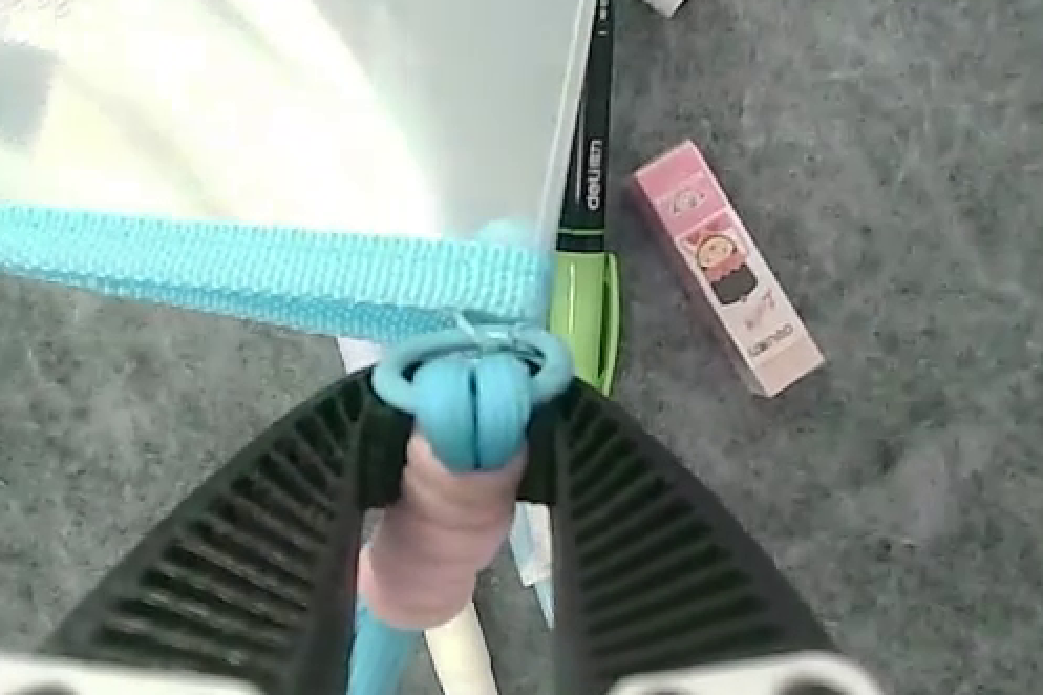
**Calculate the distance from the pink eraser at (x=725, y=269) to the green pen at (x=584, y=307). (Unit: centimeters) Just the number.**
3.3

**How wide is the pink eraser, so I know how far to open the claw (centimeters)? Just the number.**
1.7

**camera to the green pen at (x=584, y=307) distance pls
(Unit: centimeters) Just the number.**
21.2

**How big is the pink eraser along its longest side (centimeters)? Just the number.**
5.8

